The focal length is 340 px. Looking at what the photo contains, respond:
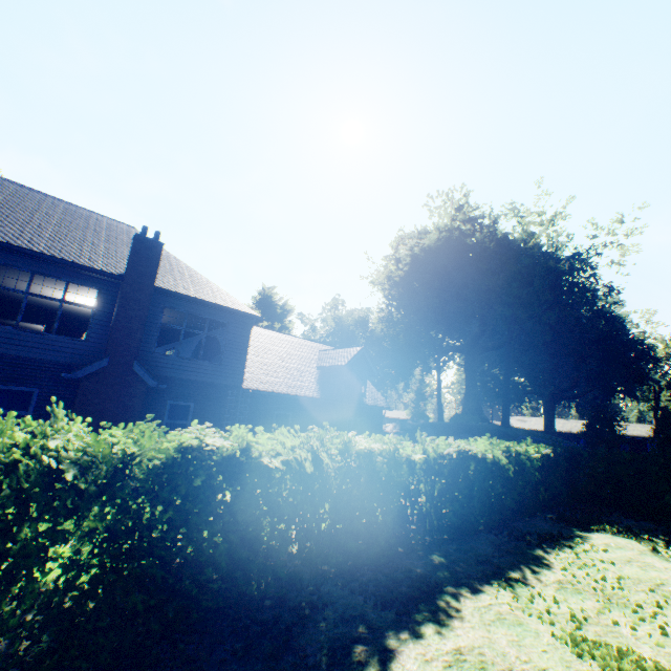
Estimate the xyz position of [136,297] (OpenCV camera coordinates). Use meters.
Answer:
(-7.46, -1.44, 12.59)

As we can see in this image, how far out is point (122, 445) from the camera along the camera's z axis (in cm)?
436

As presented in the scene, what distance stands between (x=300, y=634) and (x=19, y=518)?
11.5 ft

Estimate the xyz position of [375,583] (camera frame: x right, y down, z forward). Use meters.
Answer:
(0.69, 4.23, 5.72)

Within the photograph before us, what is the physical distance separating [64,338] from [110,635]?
10.8 metres

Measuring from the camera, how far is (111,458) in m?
4.11

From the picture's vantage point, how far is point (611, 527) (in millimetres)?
10922

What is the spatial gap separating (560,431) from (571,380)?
11.7 meters

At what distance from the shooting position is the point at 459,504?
8.73 m

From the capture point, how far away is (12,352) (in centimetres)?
1062

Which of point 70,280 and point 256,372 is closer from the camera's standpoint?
point 70,280

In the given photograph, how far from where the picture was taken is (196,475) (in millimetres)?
4523

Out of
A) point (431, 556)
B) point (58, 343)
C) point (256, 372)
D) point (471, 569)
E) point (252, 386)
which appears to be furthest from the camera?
point (256, 372)

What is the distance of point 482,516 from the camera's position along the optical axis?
30.3 ft

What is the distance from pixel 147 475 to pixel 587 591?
8315mm

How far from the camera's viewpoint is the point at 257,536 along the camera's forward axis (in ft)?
17.1

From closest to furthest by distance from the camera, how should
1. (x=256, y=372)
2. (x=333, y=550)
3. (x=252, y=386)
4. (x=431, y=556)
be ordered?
(x=333, y=550) < (x=431, y=556) < (x=252, y=386) < (x=256, y=372)

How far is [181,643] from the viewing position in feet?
13.1

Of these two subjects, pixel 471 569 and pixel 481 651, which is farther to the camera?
pixel 471 569

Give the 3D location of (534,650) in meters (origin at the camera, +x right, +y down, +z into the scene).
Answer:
(2.60, 4.13, 4.40)

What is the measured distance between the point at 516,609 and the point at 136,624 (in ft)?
18.4

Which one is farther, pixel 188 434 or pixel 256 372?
pixel 256 372

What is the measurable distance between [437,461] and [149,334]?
453 inches
